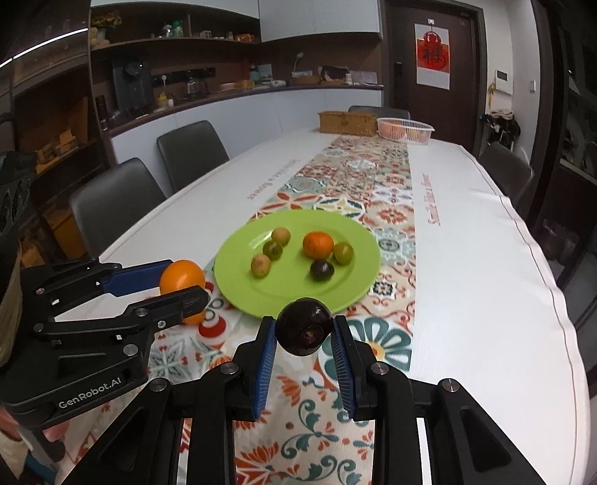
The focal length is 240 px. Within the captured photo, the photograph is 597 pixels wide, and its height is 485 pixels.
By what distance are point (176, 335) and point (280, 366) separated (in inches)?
5.19

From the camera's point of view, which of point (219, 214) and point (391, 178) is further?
point (391, 178)

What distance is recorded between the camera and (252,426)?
161 mm

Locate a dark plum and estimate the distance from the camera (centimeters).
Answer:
(303, 331), 10.4 centimeters

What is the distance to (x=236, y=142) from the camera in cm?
147.6

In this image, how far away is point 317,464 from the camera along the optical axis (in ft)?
0.42

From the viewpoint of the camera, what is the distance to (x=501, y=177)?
1.744 ft

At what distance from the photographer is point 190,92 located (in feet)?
4.49

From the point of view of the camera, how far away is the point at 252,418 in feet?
0.20

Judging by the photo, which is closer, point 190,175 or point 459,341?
point 459,341

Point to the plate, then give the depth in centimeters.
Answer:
(363,271), 28.2 centimeters

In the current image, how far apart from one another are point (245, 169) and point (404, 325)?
23.94 inches

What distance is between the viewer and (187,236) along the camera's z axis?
0.41 m

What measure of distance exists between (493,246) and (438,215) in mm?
125

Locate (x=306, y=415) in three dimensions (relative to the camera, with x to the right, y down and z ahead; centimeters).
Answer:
(0.6, 14.8, 16.8)

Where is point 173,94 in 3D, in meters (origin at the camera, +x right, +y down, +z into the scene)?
(-0.884, -1.068, 1.307)

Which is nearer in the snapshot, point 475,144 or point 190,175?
point 190,175

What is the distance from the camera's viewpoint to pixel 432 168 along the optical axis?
0.62 metres

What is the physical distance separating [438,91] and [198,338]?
2549 millimetres
